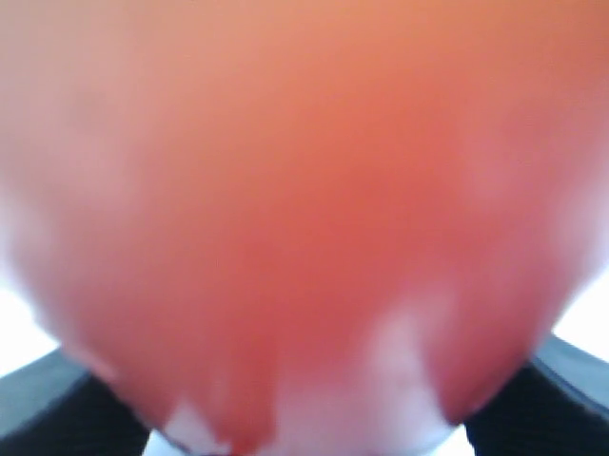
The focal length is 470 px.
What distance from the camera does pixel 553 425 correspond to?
0.244 ft

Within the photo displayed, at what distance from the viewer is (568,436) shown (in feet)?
0.234

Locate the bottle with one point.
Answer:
(304, 190)

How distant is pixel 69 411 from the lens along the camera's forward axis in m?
0.071

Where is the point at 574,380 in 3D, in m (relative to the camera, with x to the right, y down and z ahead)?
(0.041, 0.026, 0.072)

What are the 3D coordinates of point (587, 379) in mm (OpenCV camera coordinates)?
(44, 26, 72)

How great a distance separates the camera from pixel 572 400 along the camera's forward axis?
0.227ft

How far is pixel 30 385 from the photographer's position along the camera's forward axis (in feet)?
0.234

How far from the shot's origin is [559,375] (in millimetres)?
73

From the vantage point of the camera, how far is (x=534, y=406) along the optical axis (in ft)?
0.256

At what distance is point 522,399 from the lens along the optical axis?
81 millimetres
